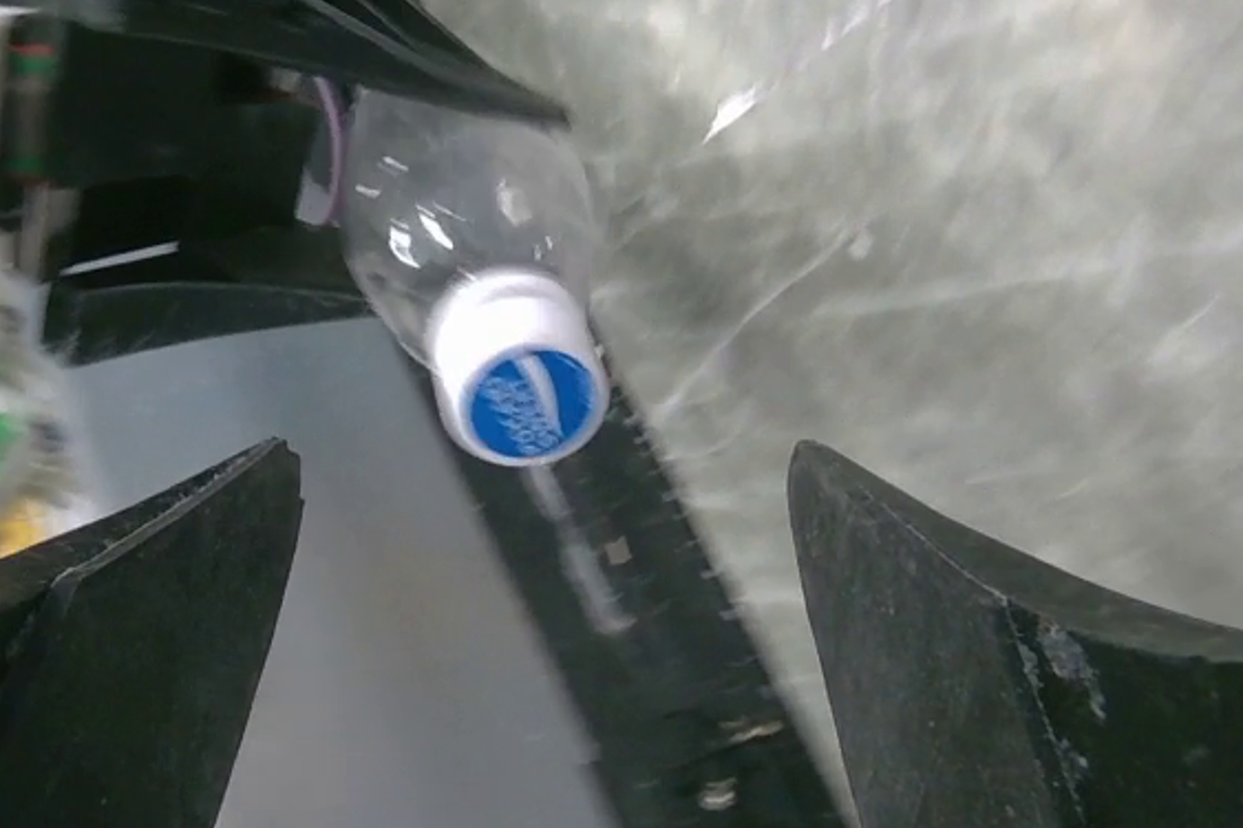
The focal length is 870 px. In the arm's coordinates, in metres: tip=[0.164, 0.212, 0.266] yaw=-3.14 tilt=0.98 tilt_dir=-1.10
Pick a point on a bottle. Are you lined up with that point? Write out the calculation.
Bottle: pixel (466, 224)
Going straight down, the gripper lands at: (584, 445)
Error right in the image ≈ -0.040 m
Error up in the image ≈ 0.043 m
Image right, in the arm's axes = (cos(yaw), sin(yaw)) = (cos(-3.14), sin(-3.14)) = (-1.000, -0.002)
Image up, in the arm's axes = (-sin(yaw), cos(yaw)) = (0.002, -1.000)
Move = error right · image right + error up · image up = -0.040 · (-1.000, -0.002) + 0.043 · (0.002, -1.000) = (0.040, -0.043) m
New position = tip + move = (0.164, 0.212) + (0.040, -0.043) = (0.204, 0.169) m
Distance to move = √(0.040² + (-0.043)²) = 0.059 m
Lined up (within 0.02 m)? 0.059 ≥ 0.02, so no
